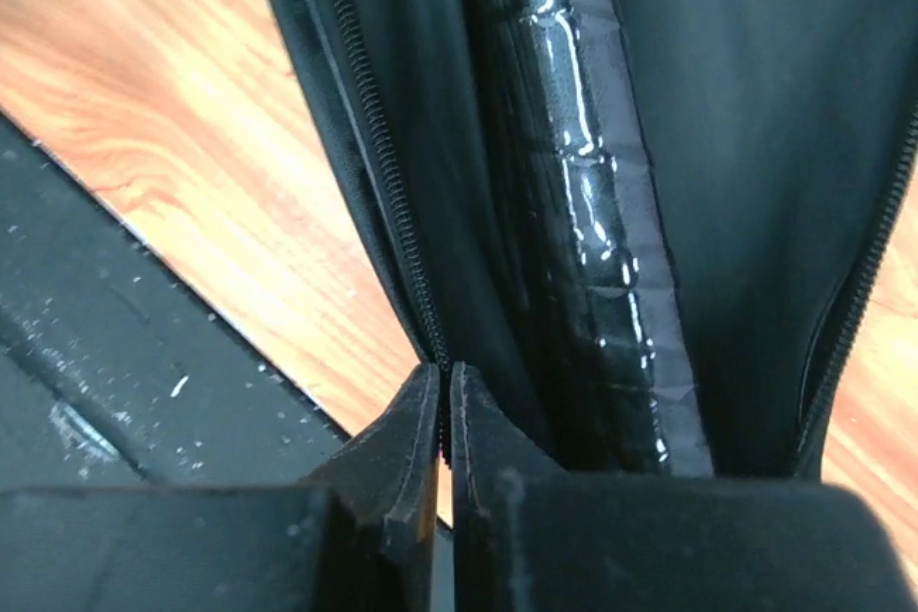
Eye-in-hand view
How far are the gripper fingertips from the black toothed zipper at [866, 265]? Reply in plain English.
The distance from the fingertips to the black toothed zipper at [866, 265] is 13.7 cm.

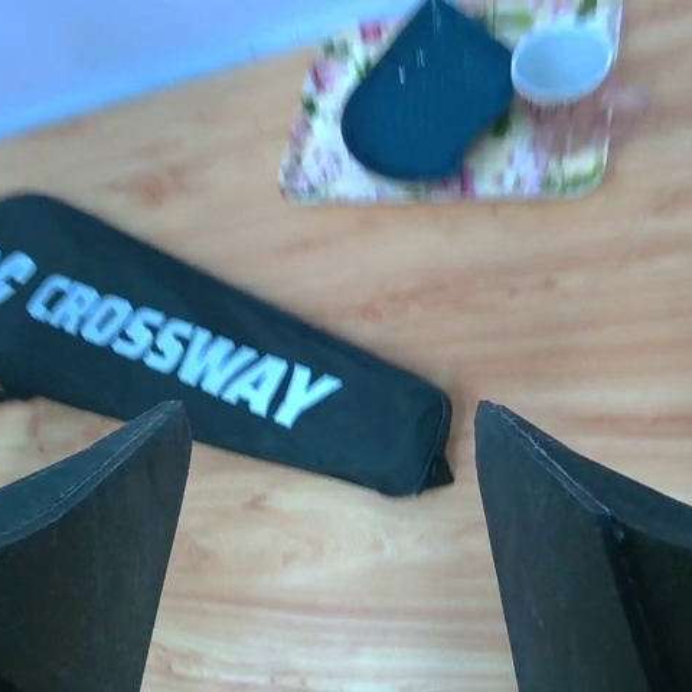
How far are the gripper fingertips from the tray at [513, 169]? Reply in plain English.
The distance from the fingertips to the tray is 43.9 cm.

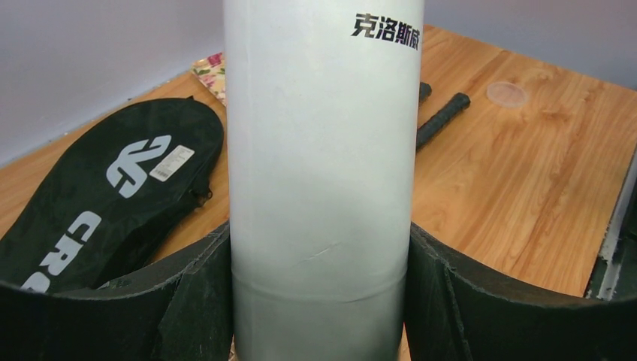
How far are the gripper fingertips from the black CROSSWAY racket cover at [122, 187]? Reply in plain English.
The distance from the fingertips to the black CROSSWAY racket cover is 39.5 cm.

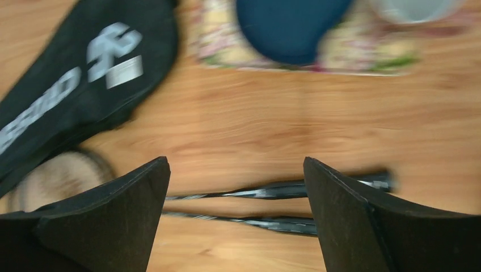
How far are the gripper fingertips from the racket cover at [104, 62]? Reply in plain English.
The distance from the fingertips to the racket cover at [104, 62] is 37.4 cm.

